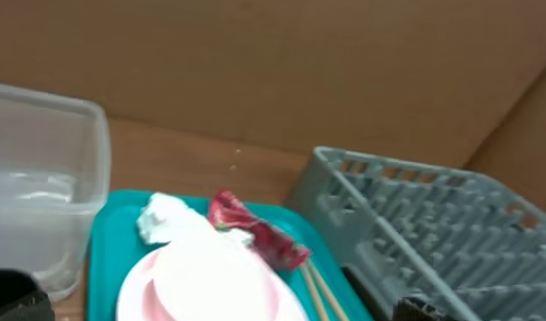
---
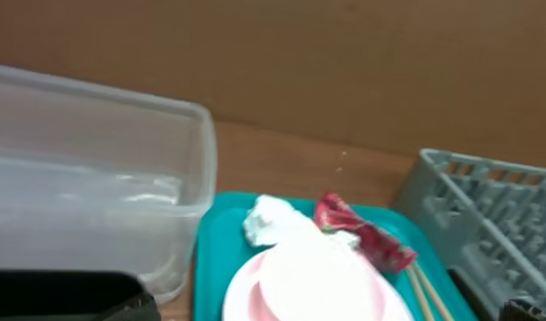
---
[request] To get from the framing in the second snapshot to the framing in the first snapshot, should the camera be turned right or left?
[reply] right
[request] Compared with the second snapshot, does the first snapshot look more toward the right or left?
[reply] right
